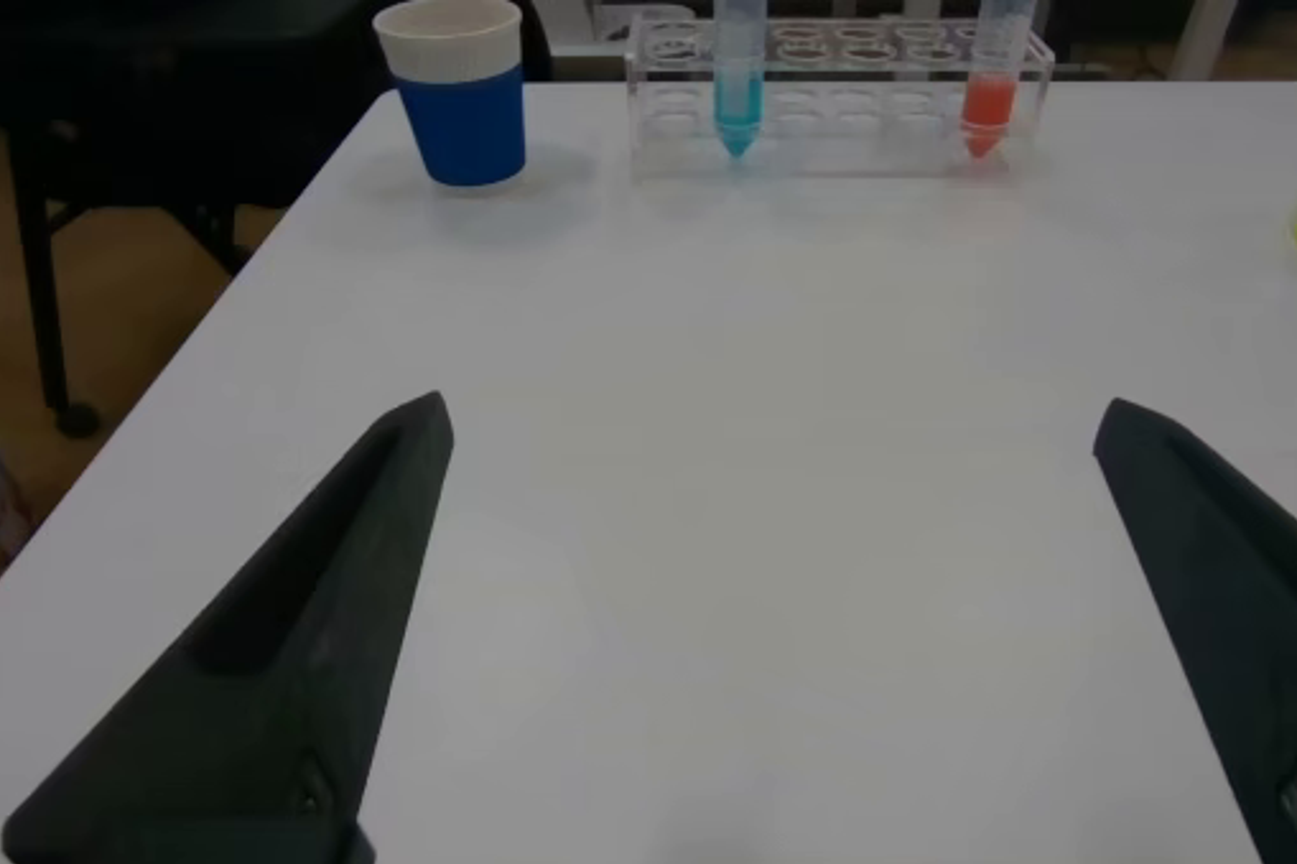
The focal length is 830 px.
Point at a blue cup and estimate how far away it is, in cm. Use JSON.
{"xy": [449, 39], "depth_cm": 41.2}
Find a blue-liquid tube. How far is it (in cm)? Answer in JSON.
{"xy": [742, 115], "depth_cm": 47.5}
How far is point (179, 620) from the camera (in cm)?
26.9
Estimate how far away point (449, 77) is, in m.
0.43
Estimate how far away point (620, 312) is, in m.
0.40
